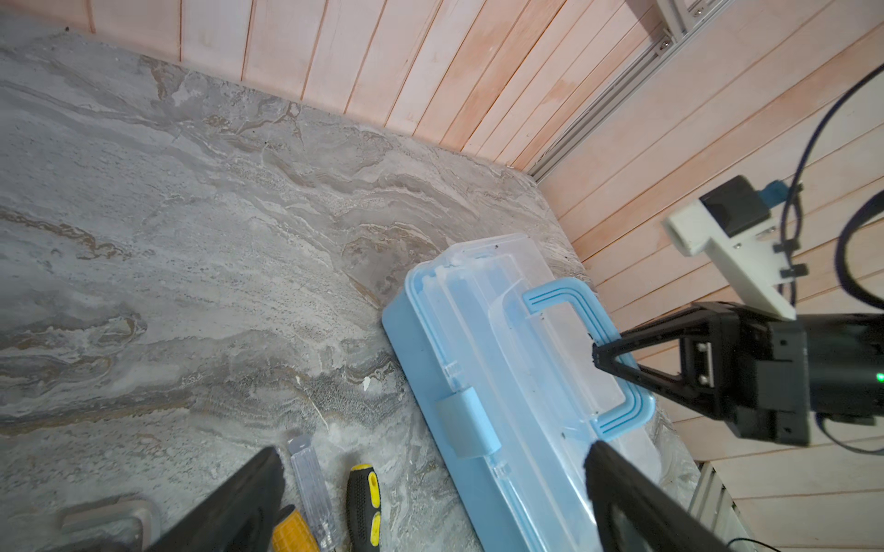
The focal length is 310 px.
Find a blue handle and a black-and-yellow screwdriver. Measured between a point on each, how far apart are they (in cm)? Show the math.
Blue handle: pixel (631, 415), depth: about 23.9 cm
Black-and-yellow screwdriver: pixel (363, 489), depth: about 23.6 cm
Difference across the image: about 21.2 cm
Depth difference = 23.9 - 23.6 = 0.3 cm
Distance = sqrt(difference across the image^2 + depth difference^2) = sqrt(21.2^2 + 0.3^2) = 21.2 cm
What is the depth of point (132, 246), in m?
0.243
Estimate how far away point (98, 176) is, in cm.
25.2
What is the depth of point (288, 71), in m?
0.430
